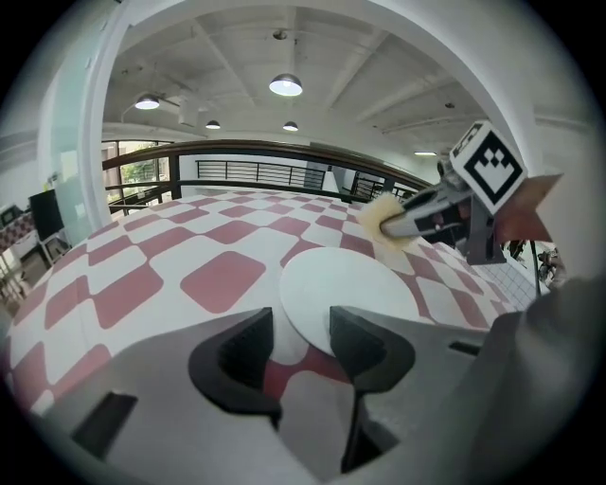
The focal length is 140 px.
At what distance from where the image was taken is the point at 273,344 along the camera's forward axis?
91 millimetres

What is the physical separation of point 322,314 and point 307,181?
5.523 metres

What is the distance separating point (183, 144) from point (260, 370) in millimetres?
1010

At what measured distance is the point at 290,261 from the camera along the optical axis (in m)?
0.181

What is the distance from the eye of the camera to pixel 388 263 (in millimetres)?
216

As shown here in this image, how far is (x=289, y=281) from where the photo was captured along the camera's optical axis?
14.9cm

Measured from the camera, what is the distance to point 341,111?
141.57 inches

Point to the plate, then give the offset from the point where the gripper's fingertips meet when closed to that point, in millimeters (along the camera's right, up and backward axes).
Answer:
(355, 289), offset (54, -3, -42)

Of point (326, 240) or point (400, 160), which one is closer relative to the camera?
point (326, 240)

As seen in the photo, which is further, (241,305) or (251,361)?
(241,305)

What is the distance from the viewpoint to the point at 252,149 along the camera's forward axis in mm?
627

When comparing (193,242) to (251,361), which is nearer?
(251,361)

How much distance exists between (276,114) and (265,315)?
5450 millimetres

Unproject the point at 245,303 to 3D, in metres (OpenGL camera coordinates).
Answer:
(-0.051, -0.059, -0.121)

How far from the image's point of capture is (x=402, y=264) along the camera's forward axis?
0.721 ft

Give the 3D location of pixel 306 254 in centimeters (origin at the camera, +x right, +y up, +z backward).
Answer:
(0.7, -2.0, -19.9)

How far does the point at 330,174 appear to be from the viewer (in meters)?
4.962

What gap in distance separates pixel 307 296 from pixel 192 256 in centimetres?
15.4
